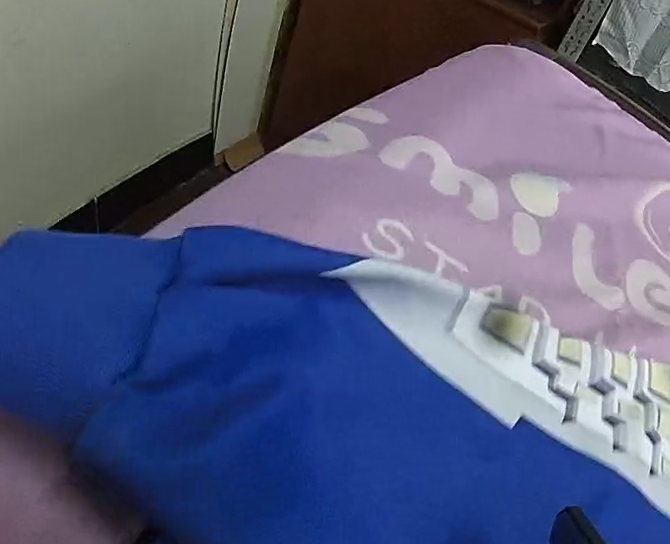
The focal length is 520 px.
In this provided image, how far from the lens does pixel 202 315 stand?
0.137 m

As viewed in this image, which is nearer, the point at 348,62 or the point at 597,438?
the point at 597,438

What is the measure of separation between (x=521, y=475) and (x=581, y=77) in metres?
0.522

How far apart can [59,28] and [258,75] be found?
26.16 inches

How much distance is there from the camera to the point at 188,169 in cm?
132.7

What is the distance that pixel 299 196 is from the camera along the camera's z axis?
0.215 meters

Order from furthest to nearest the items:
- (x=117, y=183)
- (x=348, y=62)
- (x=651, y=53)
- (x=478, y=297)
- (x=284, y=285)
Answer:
(x=348, y=62) → (x=117, y=183) → (x=651, y=53) → (x=478, y=297) → (x=284, y=285)

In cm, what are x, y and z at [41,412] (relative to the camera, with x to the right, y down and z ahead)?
(-7.6, 3.2, 11.4)

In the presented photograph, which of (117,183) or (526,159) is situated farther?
(117,183)

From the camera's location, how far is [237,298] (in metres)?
0.144

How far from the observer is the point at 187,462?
114 mm

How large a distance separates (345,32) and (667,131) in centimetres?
91.4

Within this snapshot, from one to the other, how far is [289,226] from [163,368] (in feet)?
0.290

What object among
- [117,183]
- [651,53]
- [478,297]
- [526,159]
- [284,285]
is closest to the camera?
[284,285]

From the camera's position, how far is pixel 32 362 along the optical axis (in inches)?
4.50

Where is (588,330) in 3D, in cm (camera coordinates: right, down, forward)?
(11.3, 2.3, 21.1)

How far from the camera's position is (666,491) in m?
0.156

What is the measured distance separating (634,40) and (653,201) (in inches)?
29.82

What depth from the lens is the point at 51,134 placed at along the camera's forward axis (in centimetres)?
85.5

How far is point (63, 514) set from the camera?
0.357 ft

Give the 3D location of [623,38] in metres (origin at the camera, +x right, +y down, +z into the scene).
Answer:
(0.559, -0.508, 0.863)

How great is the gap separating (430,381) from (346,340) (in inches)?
1.24

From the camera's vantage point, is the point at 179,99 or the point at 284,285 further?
the point at 179,99
